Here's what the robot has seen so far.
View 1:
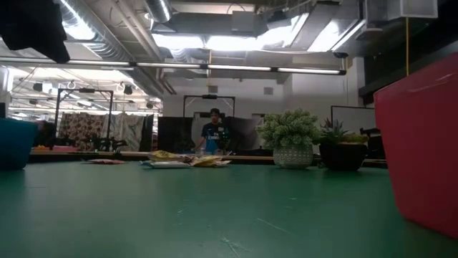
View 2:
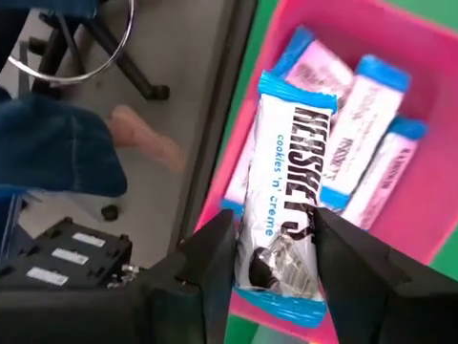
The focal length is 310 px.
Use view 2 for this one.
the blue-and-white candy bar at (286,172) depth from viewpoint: 9.7 cm.
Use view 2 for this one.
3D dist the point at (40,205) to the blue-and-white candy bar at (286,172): 138.1 cm.
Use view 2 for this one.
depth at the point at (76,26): 95.2 cm.
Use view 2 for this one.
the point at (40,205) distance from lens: 124.5 cm.
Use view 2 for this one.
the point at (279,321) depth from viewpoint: 19.3 cm.
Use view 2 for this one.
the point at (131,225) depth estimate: 119.3 cm.
